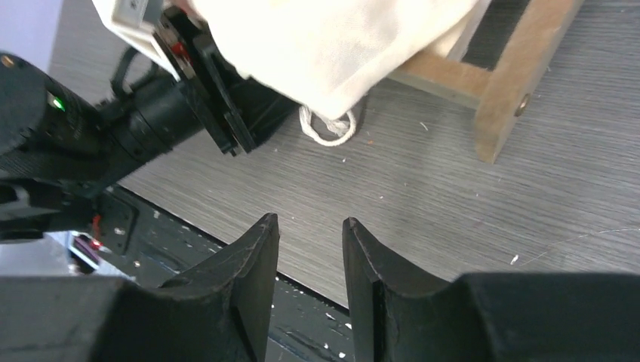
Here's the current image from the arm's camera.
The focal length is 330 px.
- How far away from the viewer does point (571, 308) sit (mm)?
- 33 mm
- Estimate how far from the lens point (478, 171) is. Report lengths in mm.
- 254 mm
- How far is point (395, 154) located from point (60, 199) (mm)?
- 273 mm
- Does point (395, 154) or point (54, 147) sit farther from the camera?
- point (395, 154)
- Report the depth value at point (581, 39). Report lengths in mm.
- 226 mm
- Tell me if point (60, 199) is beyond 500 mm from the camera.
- no
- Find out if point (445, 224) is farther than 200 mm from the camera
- yes
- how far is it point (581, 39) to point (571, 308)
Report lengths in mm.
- 276 mm
